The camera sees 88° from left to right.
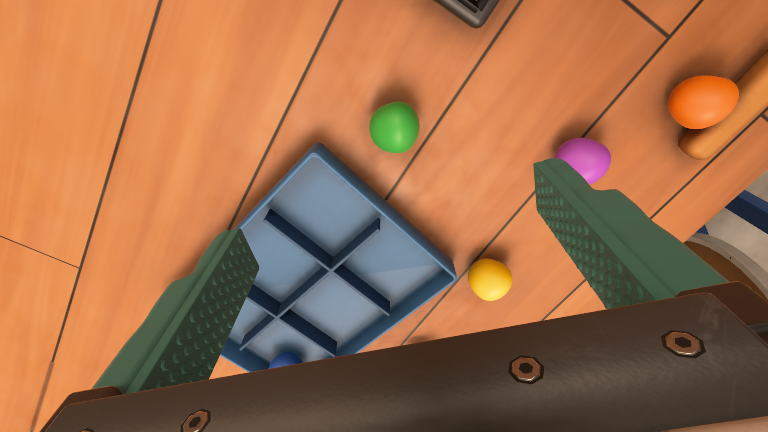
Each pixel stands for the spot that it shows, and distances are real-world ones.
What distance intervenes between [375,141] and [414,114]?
0.03 metres

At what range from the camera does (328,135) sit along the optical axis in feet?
1.00

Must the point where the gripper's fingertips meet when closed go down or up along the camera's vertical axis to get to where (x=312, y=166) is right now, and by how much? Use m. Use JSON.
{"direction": "up", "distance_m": 0.040}

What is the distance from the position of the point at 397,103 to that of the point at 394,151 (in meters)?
0.03

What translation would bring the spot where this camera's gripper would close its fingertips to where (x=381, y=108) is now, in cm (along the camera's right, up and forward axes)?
(-0.3, 7.5, 12.2)

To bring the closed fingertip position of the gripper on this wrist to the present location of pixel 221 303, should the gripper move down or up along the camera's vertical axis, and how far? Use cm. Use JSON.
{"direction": "down", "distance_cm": 2.7}

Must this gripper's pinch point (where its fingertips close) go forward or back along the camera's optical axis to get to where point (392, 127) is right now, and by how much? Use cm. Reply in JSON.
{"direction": "forward", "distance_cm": 11.4}

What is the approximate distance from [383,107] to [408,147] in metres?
0.03

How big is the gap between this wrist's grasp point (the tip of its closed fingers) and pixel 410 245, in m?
0.20

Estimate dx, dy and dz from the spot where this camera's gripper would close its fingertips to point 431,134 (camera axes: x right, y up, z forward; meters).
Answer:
(0.035, 0.063, 0.151)

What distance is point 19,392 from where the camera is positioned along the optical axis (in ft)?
1.46

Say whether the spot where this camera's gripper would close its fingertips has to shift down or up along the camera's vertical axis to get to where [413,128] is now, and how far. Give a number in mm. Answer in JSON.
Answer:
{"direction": "up", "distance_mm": 60}

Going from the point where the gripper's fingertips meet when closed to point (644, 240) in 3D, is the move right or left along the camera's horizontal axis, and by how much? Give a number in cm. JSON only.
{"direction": "right", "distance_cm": 5.8}

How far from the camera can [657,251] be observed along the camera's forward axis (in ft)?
0.29

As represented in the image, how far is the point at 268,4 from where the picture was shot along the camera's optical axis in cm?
26.2

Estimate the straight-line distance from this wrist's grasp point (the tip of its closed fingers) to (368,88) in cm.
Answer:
16.4

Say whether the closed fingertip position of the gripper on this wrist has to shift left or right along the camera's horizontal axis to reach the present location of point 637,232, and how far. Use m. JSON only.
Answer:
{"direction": "right", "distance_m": 0.059}

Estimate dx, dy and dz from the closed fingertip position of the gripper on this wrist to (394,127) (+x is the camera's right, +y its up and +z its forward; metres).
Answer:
(0.006, 0.060, 0.113)

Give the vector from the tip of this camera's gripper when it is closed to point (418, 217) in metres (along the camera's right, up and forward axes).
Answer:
(0.028, 0.000, 0.185)

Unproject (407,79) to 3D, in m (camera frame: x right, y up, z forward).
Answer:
(0.017, 0.097, 0.284)
